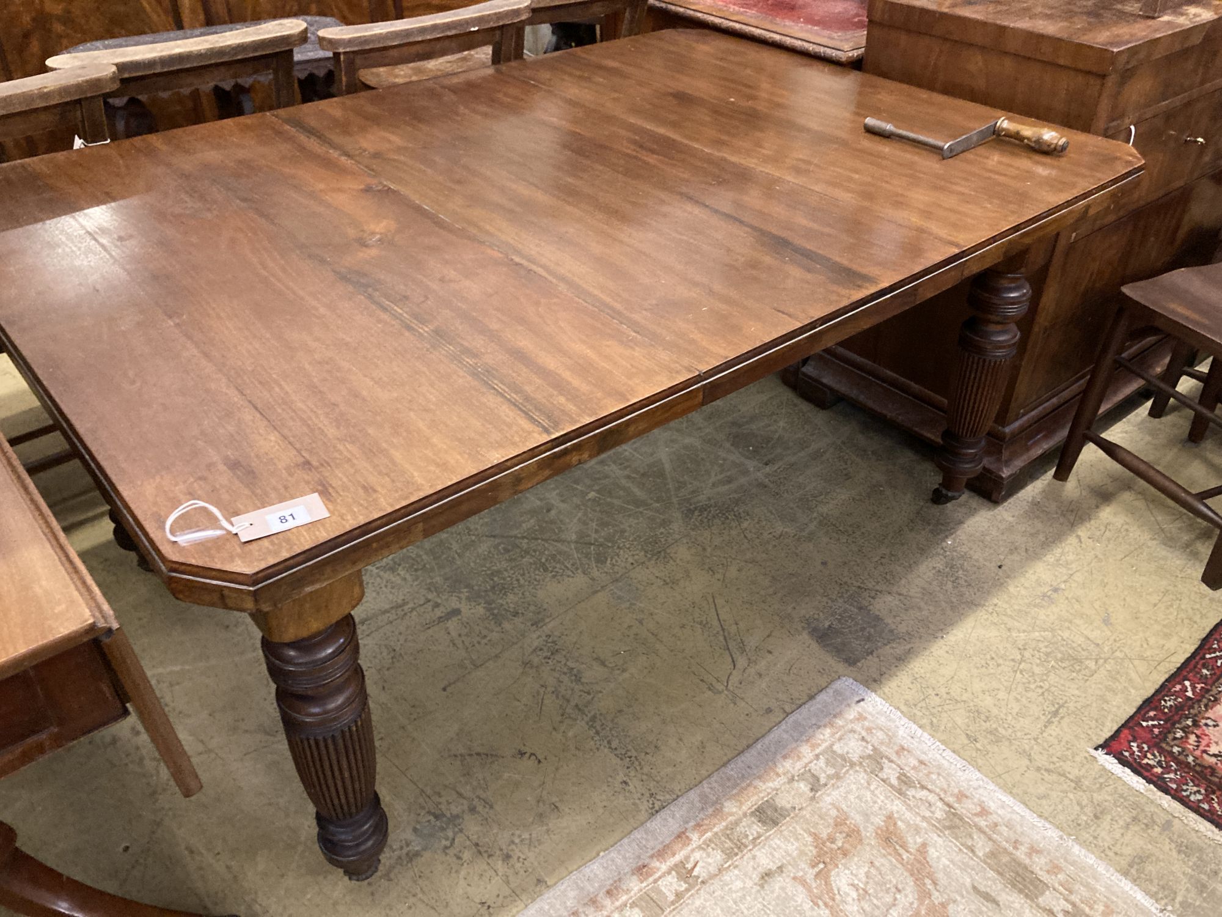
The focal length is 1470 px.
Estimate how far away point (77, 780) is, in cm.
258.5
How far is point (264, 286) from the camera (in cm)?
218.0
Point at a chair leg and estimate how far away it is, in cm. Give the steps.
Location: (1092, 394)
Edge pixels: (1059, 479), (1126, 307)
Span in the image = sqrt((1126 - 1059)^2 + (479 - 307)^2) = 185 px
True span ≈ 39.2 cm
Depth = focal length * true span / span in the image = 1470 * 39.2 / 185 = 311.5 cm
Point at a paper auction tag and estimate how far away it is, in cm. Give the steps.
Location: (280, 517)
Edge pixels: (237, 529), (322, 505)
Span in the image = sqrt((322 - 237)^2 + (529 - 505)^2) = 88 px
True span ≈ 10.9 cm
Depth = focal length * true span / span in the image = 1470 * 10.9 / 88 = 182.1 cm
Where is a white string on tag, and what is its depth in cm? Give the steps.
Location: (200, 530)
Edge pixels: (165, 524), (253, 523)
Span in the image = sqrt((253 - 165)^2 + (524 - 523)^2) = 88 px
True span ≈ 10.6 cm
Depth = focal length * true span / span in the image = 1470 * 10.6 / 88 = 177.1 cm
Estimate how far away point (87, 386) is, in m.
1.97
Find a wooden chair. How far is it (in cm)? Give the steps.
Location: (203, 61)
Edge pixels: (51, 68), (303, 41)
Span in the image = sqrt((303 - 51)^2 + (68 - 41)^2) = 253 px
True span ≈ 46.4 cm
Depth = focal length * true span / span in the image = 1470 * 46.4 / 253 = 269.6 cm
